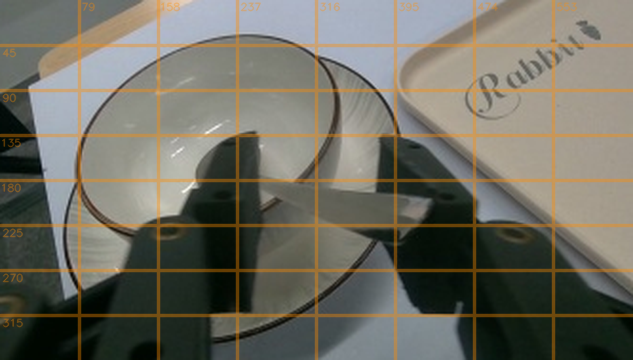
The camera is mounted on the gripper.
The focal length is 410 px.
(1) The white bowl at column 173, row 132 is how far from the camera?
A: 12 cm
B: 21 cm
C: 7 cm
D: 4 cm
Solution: B: 21 cm
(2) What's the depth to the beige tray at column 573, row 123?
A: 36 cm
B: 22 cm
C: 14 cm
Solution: B: 22 cm
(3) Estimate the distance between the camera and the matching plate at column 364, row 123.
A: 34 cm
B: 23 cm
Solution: B: 23 cm
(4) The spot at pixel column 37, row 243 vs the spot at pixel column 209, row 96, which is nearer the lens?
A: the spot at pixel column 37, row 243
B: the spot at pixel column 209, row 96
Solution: B: the spot at pixel column 209, row 96
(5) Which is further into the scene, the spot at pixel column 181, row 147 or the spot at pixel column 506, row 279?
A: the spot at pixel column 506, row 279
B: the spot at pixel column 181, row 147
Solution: B: the spot at pixel column 181, row 147
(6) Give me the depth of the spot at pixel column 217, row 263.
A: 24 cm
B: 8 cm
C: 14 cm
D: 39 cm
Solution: B: 8 cm
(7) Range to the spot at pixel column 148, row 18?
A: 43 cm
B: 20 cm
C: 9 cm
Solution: A: 43 cm
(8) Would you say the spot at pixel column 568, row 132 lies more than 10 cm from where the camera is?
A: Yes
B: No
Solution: A: Yes
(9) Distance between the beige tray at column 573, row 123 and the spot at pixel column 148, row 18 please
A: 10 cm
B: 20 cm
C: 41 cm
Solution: C: 41 cm
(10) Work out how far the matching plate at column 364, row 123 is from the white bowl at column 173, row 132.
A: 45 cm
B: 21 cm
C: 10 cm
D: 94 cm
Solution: C: 10 cm
